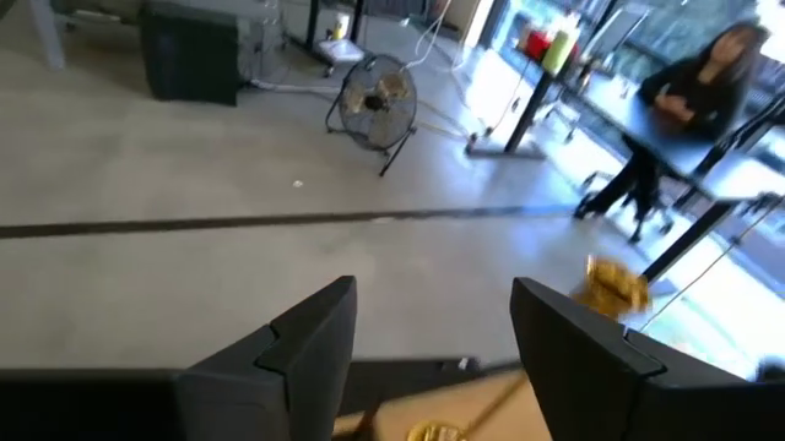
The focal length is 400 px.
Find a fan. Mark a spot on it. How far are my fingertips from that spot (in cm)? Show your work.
Where the fingertips would meet: at (433, 293), depth: about 11.0 cm
Fan: at (374, 103), depth: about 232.1 cm
Ahead = object depth - fingertip depth = 232.1 - 11.0 = 221.1 cm
Right of the fingertips: about -13.6 cm
Down from the fingertips: about -72.7 cm
Straight-line distance = sqrt(ahead^2 + right^2 + down^2) = sqrt(221.1^2 + (-13.6)^2 + (-72.7)^2) = 233.1 cm
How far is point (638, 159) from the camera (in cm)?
246.6
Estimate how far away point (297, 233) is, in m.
1.83
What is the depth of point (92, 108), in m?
2.08
